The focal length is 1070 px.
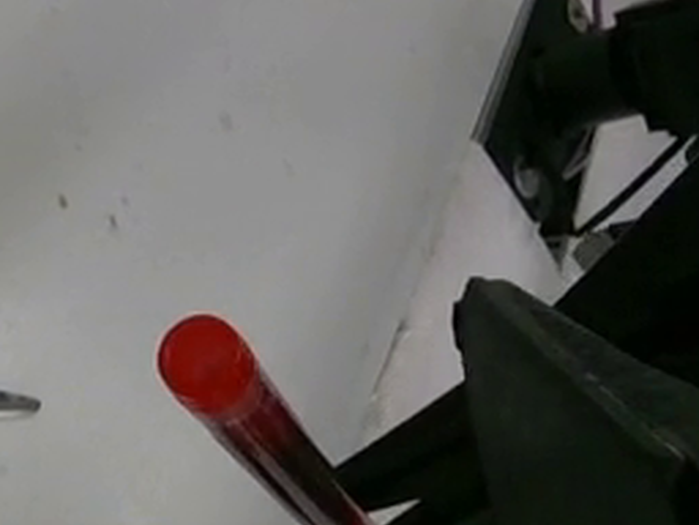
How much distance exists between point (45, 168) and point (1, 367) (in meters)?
0.08

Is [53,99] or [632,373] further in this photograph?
[53,99]

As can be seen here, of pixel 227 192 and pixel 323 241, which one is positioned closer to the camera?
pixel 227 192

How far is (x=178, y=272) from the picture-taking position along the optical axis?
46.2 centimetres

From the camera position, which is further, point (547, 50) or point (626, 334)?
point (547, 50)

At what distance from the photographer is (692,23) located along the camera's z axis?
637 millimetres

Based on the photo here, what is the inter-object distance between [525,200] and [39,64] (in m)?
0.38

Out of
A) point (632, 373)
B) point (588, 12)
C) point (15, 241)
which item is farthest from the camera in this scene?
point (588, 12)

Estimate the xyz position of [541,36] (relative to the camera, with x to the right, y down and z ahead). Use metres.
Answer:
(0.134, -0.159, 0.762)

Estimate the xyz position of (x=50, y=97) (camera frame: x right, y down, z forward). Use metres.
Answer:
(-0.120, -0.066, 0.415)

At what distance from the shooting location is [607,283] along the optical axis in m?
0.19

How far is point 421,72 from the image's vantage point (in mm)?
644

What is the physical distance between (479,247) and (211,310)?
0.771ft

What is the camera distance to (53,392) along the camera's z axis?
40.2cm

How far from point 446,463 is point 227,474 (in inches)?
11.99

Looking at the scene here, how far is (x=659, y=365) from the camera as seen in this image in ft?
0.59

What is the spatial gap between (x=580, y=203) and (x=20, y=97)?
476 millimetres

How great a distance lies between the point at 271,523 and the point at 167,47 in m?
0.22

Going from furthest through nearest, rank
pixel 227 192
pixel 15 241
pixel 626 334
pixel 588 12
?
pixel 588 12
pixel 227 192
pixel 15 241
pixel 626 334

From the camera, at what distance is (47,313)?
1.323 ft

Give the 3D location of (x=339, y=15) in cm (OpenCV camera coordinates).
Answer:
(-0.6, -13.6, 58.3)

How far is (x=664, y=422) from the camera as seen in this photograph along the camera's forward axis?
0.316 feet

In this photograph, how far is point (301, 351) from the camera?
52.3 cm
